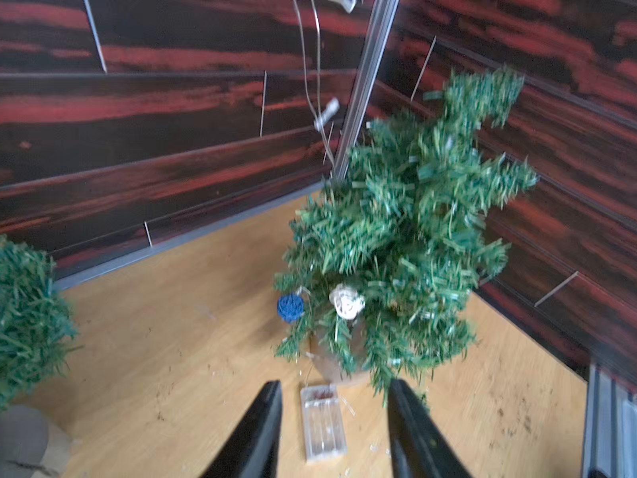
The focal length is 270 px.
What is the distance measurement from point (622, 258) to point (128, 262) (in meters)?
0.843

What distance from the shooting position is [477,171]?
0.209m

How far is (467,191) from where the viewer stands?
0.212 meters

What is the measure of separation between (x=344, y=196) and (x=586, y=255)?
0.532 metres

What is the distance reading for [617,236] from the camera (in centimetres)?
42.7

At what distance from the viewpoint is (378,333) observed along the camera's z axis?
0.243 metres

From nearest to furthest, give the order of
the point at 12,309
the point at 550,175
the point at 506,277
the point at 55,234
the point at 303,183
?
the point at 12,309, the point at 55,234, the point at 550,175, the point at 506,277, the point at 303,183

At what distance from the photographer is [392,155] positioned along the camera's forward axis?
0.748 ft

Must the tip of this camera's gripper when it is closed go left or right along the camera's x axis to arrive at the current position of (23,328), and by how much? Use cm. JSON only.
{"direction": "left", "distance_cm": 21.1}

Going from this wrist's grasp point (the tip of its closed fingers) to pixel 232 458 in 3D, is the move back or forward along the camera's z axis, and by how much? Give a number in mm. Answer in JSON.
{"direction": "back", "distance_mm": 34}

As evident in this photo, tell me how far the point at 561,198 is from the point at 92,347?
77.2cm

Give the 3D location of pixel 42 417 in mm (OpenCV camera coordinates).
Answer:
(-262, 158, 265)

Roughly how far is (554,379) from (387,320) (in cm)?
49.5

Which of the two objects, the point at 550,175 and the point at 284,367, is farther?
the point at 550,175

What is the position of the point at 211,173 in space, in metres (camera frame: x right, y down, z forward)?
(-0.197, -0.113, 0.508)

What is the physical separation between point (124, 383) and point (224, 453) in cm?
38.3

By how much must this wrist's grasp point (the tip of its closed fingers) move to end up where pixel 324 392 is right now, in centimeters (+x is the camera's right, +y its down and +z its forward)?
(0.5, 15.5, 28.9)

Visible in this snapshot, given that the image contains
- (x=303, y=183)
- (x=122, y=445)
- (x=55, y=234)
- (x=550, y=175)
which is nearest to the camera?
(x=122, y=445)

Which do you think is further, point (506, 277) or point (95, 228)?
point (506, 277)

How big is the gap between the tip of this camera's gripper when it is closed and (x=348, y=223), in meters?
0.144

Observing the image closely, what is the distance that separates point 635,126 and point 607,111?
0.040 metres

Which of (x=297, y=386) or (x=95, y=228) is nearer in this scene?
(x=297, y=386)

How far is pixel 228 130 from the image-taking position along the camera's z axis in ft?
1.569

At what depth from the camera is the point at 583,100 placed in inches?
15.92

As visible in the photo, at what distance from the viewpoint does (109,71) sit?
1.047 feet

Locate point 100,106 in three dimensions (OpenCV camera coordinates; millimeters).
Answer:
(-258, -148, 333)

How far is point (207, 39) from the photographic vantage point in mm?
371
